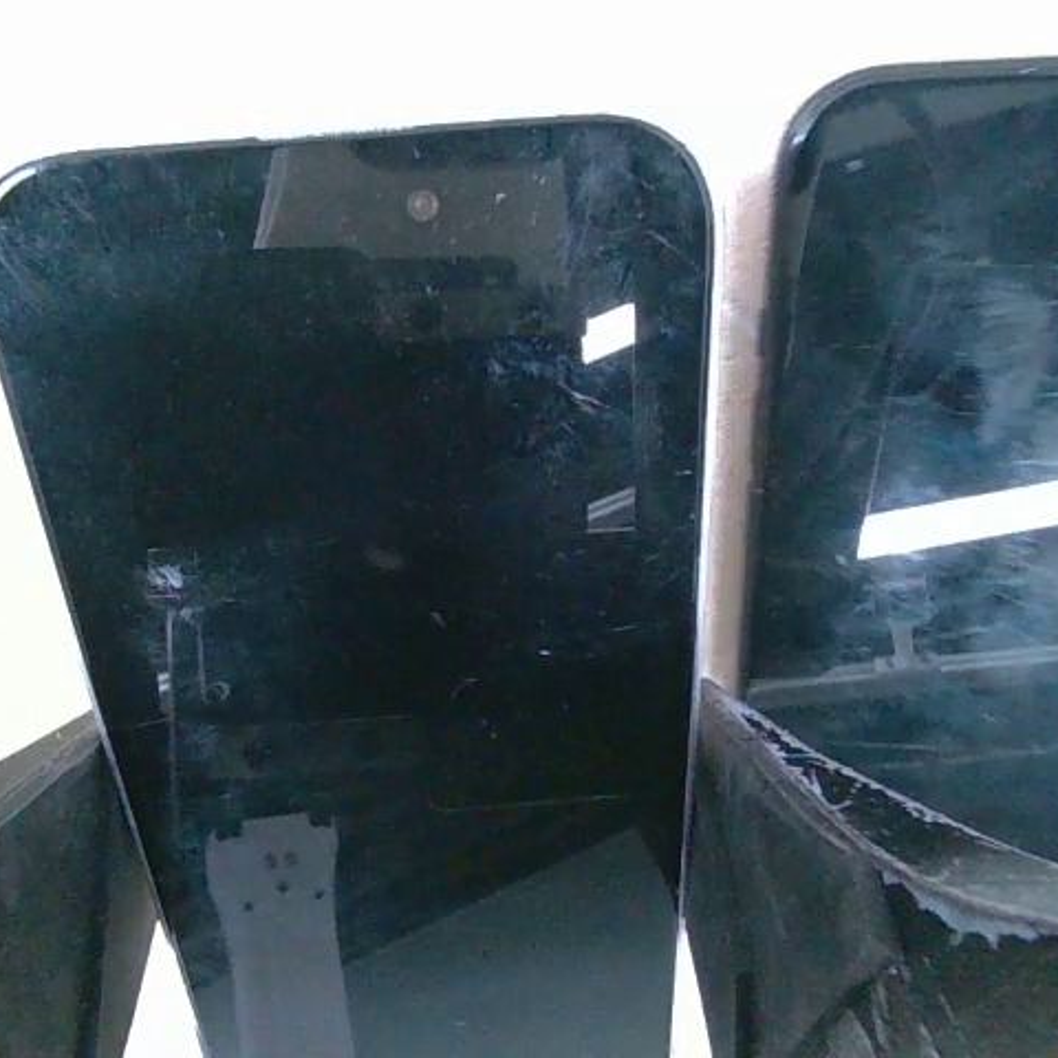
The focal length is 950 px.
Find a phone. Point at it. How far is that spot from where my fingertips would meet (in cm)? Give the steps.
Where the fingertips would meet: pixel (429, 698), depth: about 14.8 cm
Phone: pixel (351, 340), depth: about 9.5 cm
Forward = object depth - fingertip depth = 9.5 - 14.8 = -5.3 cm
Right of the fingertips: about -0.5 cm
Down from the fingertips: about -4.5 cm
Distance = sqrt(forward^2 + right^2 + down^2) = sqrt((-5.3)^2 + (-0.5)^2 + (-4.5)^2) = 7.0 cm
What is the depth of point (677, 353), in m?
0.10
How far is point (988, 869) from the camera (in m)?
0.07
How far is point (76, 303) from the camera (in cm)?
9.2
